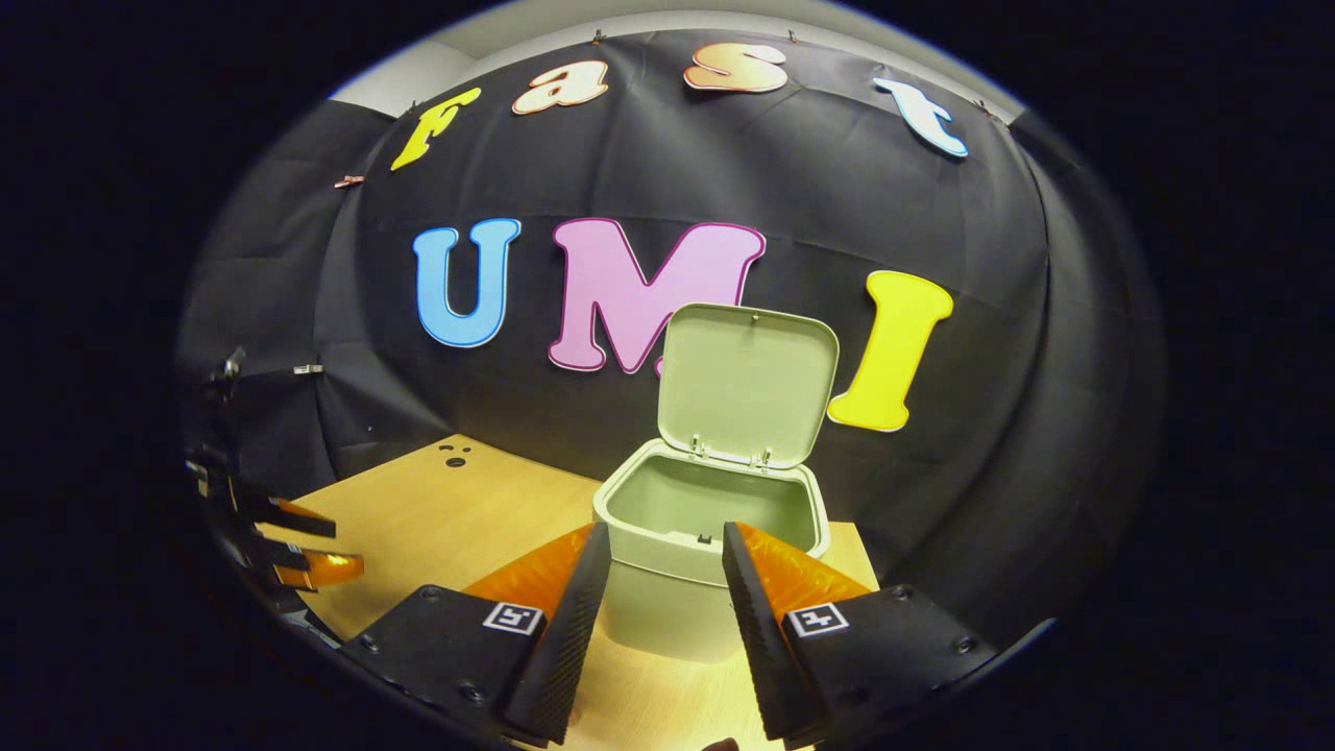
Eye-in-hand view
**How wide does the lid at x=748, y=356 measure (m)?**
0.187

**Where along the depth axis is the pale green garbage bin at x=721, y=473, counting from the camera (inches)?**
15.4

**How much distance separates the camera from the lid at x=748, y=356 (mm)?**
343

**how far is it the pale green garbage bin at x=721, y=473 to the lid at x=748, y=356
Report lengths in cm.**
16.4

